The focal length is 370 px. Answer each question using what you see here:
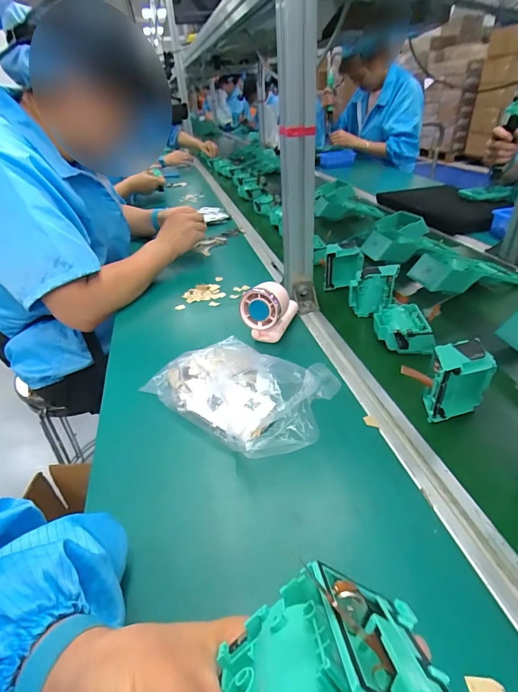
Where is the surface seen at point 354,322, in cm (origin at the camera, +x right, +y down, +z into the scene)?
(15.6, -3.8, 60.7)

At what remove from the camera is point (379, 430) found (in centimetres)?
39.7

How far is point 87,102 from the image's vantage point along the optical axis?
2.436 feet

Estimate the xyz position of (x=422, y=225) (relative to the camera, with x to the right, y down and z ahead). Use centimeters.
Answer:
(37.3, -27.4, 84.9)

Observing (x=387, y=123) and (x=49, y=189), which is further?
(x=387, y=123)

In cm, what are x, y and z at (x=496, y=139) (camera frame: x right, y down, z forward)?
(61.3, -53.2, 96.2)

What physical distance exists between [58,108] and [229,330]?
62.3 cm

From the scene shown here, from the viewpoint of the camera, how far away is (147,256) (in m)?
0.721

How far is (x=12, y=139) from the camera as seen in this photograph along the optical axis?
1.909 ft

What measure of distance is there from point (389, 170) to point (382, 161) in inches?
2.07

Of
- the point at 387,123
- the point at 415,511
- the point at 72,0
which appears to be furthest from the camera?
the point at 387,123

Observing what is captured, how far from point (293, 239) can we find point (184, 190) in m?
0.984

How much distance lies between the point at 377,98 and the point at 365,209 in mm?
1198

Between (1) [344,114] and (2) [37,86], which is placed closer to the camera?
(2) [37,86]

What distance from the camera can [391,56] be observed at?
1.593 m

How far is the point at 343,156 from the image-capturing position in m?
1.620

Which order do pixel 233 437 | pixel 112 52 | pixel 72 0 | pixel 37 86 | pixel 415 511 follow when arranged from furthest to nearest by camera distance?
pixel 37 86, pixel 112 52, pixel 72 0, pixel 233 437, pixel 415 511

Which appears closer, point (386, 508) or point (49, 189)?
point (386, 508)

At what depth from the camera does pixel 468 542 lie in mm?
295

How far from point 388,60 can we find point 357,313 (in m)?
1.632

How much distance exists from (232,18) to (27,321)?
0.836 m

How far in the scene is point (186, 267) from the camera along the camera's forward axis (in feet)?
2.695

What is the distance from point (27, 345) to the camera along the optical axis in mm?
773
